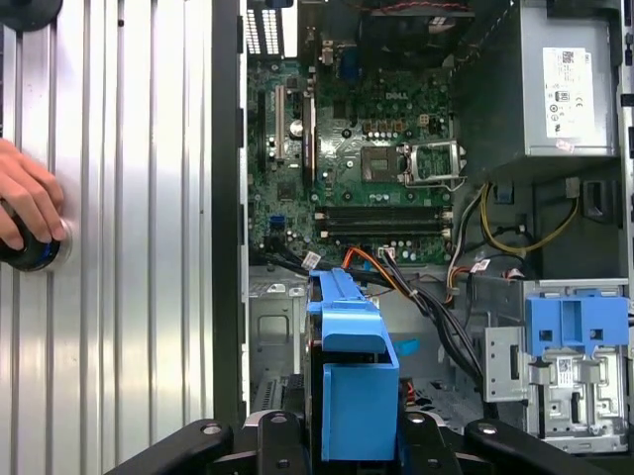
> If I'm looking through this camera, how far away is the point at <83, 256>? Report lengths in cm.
That's 47 centimetres.
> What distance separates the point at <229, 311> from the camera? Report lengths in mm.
It's about 298 millimetres away.
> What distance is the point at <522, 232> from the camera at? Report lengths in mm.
Estimated at 477 millimetres.
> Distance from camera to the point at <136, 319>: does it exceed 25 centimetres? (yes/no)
Yes.
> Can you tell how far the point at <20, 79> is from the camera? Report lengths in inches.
Roughly 19 inches.
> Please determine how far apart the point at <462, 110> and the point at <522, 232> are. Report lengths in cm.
Straight line: 17 centimetres.
